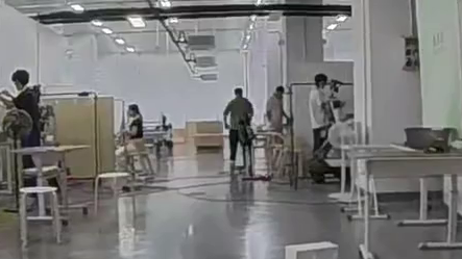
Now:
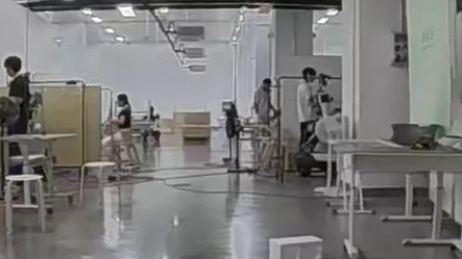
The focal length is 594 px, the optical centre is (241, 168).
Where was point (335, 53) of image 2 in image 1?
[346, 59]
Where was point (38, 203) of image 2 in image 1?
[52, 215]
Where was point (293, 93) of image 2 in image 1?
[305, 99]
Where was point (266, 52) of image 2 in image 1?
[277, 59]
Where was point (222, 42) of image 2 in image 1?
[233, 50]
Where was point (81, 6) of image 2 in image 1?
[91, 18]
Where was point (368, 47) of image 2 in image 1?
[379, 52]
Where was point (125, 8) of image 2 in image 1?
[135, 19]
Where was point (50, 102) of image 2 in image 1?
[62, 114]
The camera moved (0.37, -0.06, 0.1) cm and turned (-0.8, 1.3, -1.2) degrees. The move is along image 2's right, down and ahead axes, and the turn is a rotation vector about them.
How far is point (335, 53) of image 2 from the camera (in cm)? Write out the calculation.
Same point in image 1: (346, 59)
Lens distortion: small
Without the rotation = (346, 59) rotated by (0.8, -1.3, 1.2) degrees = (335, 53)
Disparity in x = 335 − 335 = 0 px, too small to triangulate
Estimated depth ≈ 784.9 cm
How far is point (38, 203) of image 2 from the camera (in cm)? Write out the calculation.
Same point in image 1: (52, 215)
Lens distortion: too large to triangulate
Estimated depth ≈ 513.4 cm
